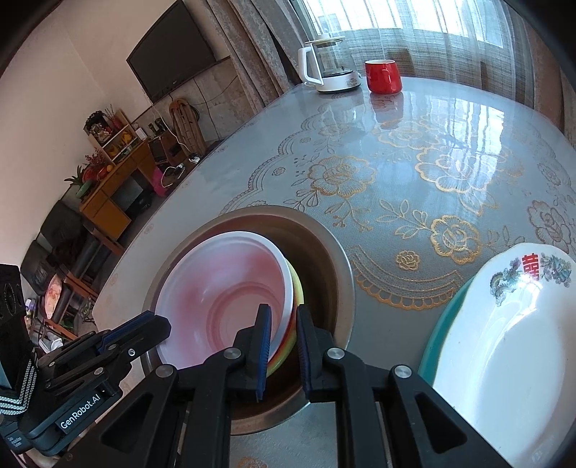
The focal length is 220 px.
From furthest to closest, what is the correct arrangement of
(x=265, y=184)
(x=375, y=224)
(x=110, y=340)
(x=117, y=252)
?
(x=117, y=252)
(x=265, y=184)
(x=375, y=224)
(x=110, y=340)

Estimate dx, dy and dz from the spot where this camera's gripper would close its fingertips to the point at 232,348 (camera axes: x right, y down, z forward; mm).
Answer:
(-21, 2, -48)

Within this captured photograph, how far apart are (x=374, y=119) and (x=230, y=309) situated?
1.280 feet

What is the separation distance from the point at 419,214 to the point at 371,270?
83 millimetres

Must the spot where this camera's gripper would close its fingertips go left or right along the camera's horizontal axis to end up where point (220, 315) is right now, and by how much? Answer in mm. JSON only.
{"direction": "left", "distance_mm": 56}

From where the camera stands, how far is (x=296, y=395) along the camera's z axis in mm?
94

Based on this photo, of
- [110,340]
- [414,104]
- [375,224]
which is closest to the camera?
[110,340]

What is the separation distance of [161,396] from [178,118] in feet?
6.678

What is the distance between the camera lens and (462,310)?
87 millimetres

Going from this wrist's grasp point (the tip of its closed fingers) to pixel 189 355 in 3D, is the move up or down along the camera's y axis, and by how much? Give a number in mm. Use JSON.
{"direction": "down", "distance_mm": 46}

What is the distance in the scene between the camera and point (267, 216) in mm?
179

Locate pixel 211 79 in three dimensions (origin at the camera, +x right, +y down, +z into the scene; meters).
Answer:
(-0.495, -1.186, 1.127)

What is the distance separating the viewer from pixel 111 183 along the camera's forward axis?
184.6 cm

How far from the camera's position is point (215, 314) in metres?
0.183

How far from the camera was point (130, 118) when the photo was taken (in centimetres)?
184.5

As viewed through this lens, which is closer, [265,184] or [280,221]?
[280,221]

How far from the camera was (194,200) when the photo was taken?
14.04 inches

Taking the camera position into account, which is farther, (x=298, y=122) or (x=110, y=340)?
(x=298, y=122)

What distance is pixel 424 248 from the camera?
6.61 inches

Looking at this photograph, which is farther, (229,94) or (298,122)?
(229,94)

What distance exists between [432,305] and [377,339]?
52 millimetres

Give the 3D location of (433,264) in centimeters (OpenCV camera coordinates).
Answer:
(12.9, 1.1, 15.7)

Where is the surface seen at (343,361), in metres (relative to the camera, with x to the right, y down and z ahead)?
(0.022, 0.041, 0.073)

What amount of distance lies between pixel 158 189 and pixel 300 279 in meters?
2.537

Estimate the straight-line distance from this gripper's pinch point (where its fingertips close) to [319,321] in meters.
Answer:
0.023

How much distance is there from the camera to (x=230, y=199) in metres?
0.314

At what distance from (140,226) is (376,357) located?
257.6cm
